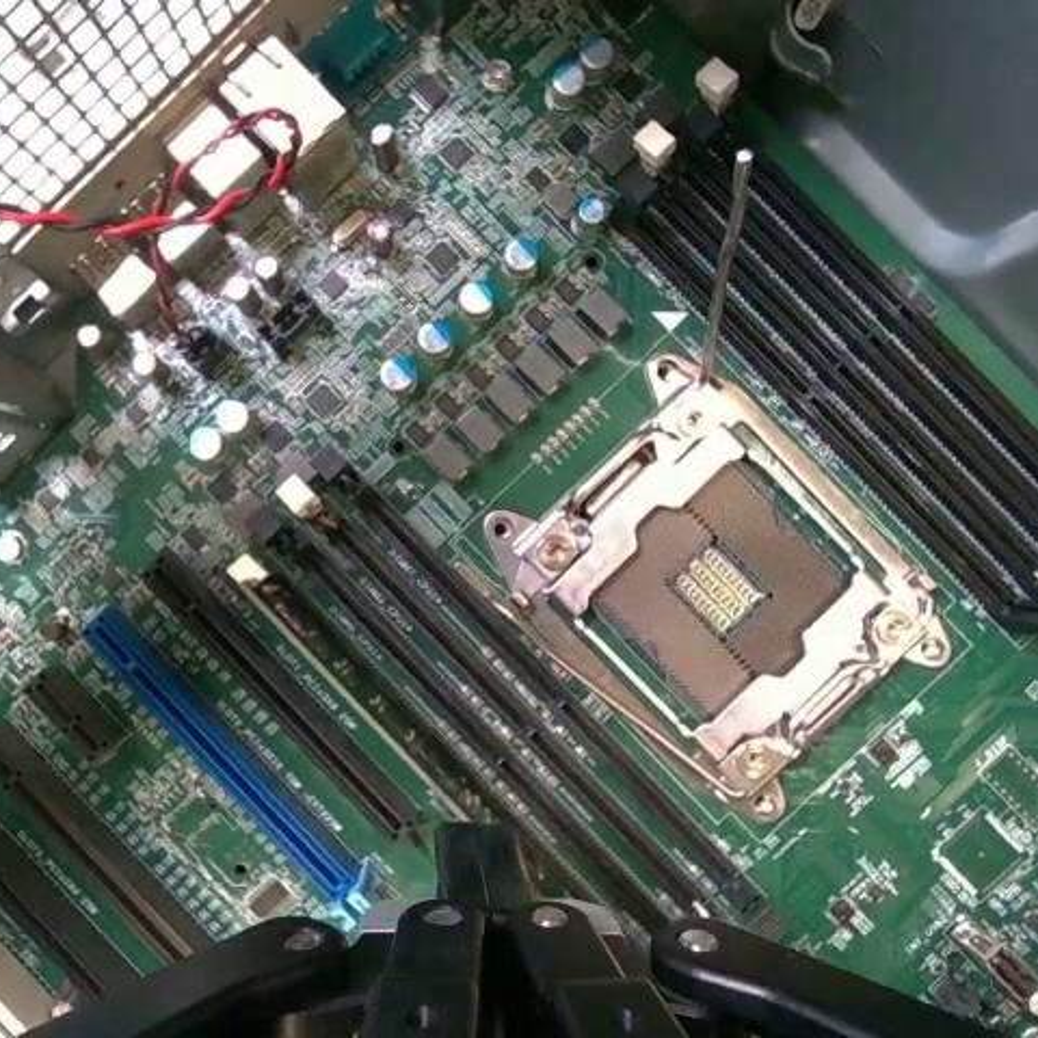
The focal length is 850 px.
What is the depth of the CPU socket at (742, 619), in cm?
20.6
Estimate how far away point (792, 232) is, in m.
0.208
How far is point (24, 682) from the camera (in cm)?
21.7
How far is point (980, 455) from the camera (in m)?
0.202
